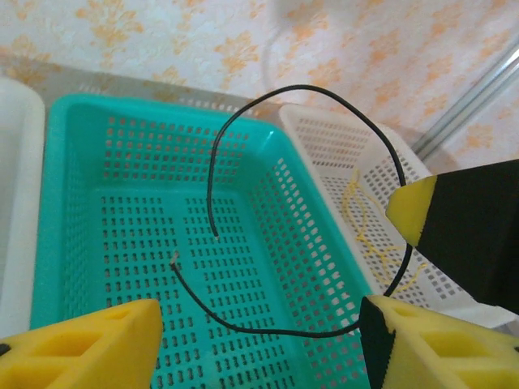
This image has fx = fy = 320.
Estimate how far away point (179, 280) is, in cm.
33.3
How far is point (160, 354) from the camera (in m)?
0.281
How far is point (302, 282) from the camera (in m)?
0.347
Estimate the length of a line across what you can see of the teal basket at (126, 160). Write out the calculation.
Physical span ≈ 26.5 cm
Opposite edges: (39, 234), (355, 261)
Span in pixels = √((355 − 39)² + (261 − 234)²) = 317 px
